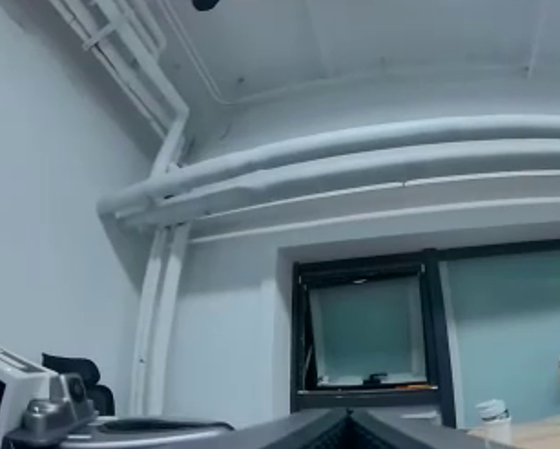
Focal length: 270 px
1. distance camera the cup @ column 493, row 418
50.3 cm
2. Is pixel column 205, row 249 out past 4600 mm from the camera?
no
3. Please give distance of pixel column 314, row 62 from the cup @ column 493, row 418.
259.5 cm
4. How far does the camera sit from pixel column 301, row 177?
149.6 cm
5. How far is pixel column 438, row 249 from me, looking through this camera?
160.3 cm
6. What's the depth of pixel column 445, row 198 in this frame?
145.9 cm
